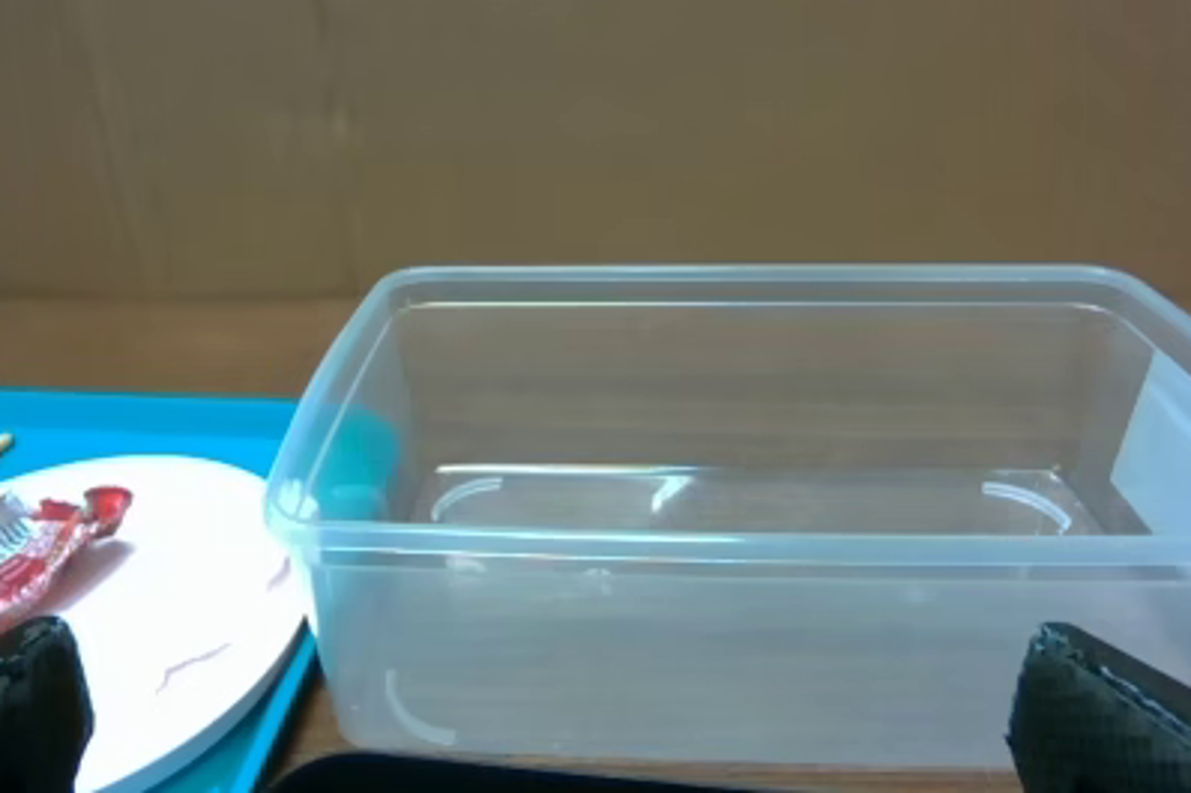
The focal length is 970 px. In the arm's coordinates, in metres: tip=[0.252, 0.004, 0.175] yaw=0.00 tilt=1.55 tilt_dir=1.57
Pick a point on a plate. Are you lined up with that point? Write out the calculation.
Plate: pixel (198, 620)
Where the gripper would land if lowered vertically: below the image
Offset right in the image ≈ -0.131 m
Offset up in the image ≈ 0.198 m
Image right, in the arm's axes = (cos(yaw), sin(yaw)) = (cos(0.00), sin(0.00)) = (1.000, 0.000)
Image up, in the arm's axes = (-sin(yaw), cos(yaw)) = (0.000, 1.000)
Move = offset right * image right + offset up * image up = -0.131 * (1.000, 0.000) + 0.198 * (0.000, 1.000) = (-0.131, 0.198) m
Goal = tip + move = (0.252, 0.004) + (-0.131, 0.198) = (0.121, 0.202) m
Distance to move = sqrt((-0.131)^2 + 0.198^2) = 0.237 m
Lined up (within 0.02 m)? 0.237 >= 0.02, so no
